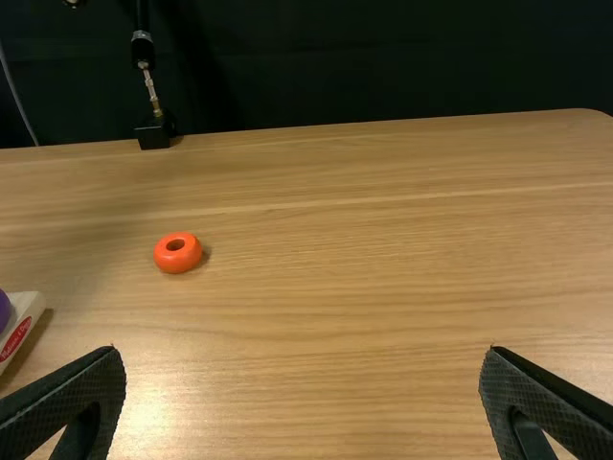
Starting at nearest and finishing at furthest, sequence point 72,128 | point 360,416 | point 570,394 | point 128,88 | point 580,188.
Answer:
point 570,394
point 360,416
point 580,188
point 128,88
point 72,128

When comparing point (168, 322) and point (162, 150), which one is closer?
point (168, 322)

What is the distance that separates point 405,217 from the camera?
38.5 centimetres

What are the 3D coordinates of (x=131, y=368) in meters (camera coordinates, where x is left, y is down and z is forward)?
(0.120, 0.097, 0.262)

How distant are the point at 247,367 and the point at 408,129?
1.452 ft

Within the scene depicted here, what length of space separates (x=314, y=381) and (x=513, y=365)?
0.183 metres

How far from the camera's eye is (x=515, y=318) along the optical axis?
274 millimetres

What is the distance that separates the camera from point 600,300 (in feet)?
0.926

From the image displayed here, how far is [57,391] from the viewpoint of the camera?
0.071 metres

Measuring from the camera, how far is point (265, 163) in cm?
50.6

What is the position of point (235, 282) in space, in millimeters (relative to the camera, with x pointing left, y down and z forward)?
(57, 44, 326)

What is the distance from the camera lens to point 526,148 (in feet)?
1.606

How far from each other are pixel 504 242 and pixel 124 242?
0.373 meters

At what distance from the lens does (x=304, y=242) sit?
1.193ft

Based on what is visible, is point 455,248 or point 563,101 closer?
point 455,248

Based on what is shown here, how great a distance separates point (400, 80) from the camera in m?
0.656

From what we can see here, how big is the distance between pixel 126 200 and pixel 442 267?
1.202 ft

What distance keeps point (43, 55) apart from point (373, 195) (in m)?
0.661

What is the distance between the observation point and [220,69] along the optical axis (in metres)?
0.663

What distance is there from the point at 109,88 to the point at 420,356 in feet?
2.352

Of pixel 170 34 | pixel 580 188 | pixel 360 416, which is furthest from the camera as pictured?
pixel 170 34

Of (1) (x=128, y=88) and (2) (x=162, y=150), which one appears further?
(1) (x=128, y=88)

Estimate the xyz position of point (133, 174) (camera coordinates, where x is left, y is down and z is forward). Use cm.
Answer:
(22.8, -7.8, 50.7)
